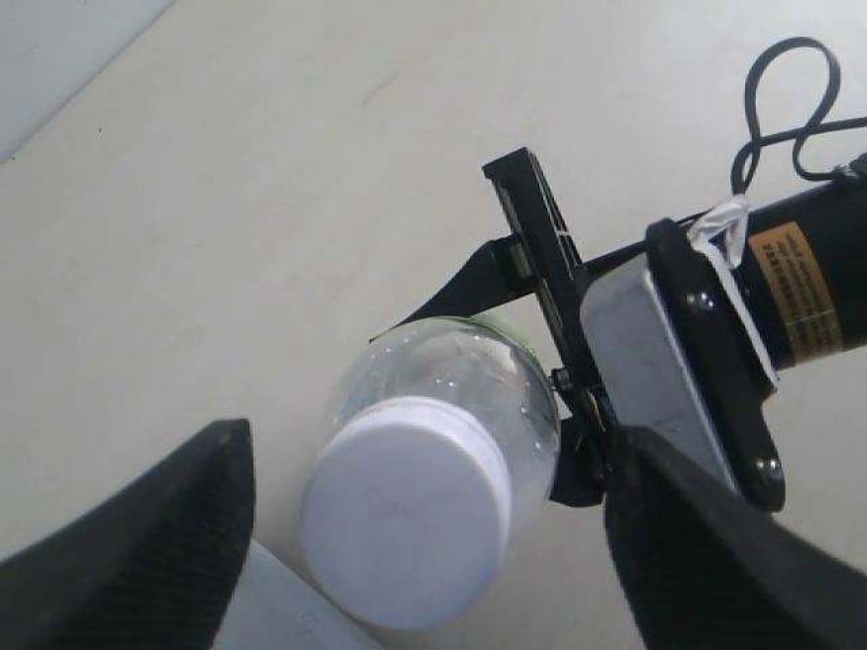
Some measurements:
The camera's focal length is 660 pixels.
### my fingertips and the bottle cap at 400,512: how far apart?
Approximately 1.0 cm.

